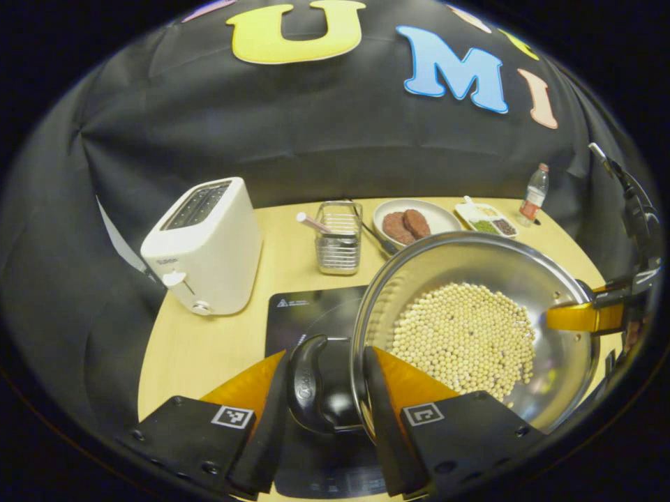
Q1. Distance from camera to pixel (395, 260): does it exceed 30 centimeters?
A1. no

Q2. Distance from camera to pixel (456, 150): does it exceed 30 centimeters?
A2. yes

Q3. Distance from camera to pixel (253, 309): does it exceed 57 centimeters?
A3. no

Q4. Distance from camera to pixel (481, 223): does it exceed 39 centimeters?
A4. yes

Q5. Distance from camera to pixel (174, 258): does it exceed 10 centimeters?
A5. yes

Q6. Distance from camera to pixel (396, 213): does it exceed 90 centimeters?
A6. no

